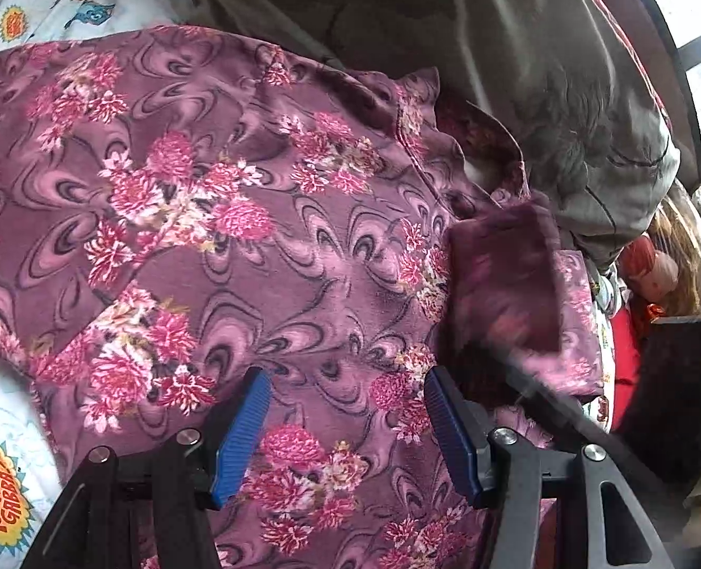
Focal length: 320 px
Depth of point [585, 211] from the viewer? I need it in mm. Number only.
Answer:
316
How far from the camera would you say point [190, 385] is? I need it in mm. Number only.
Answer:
101
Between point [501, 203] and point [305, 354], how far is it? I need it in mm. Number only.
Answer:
201
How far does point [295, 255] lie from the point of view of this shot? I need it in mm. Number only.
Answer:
144
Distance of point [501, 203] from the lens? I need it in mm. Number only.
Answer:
238
